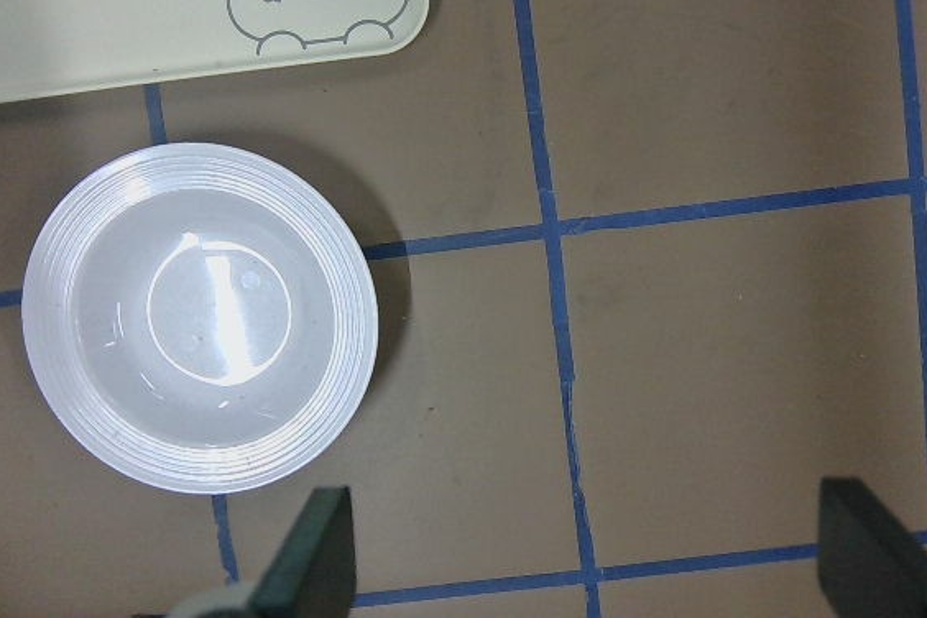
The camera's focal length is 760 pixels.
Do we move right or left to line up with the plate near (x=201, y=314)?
left
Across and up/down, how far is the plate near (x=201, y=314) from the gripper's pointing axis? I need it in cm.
22.4 to the left, 3.9 down
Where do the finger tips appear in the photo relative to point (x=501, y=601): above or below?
above
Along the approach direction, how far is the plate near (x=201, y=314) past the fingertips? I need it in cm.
33.5
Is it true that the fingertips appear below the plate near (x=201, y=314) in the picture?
yes
